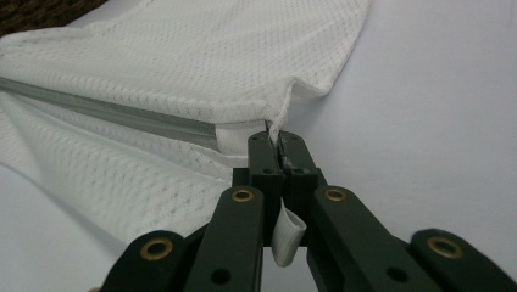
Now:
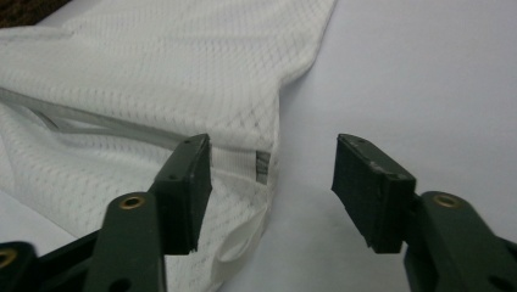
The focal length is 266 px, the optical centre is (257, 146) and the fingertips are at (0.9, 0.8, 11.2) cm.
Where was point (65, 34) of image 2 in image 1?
[88, 35]
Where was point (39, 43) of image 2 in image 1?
[62, 43]
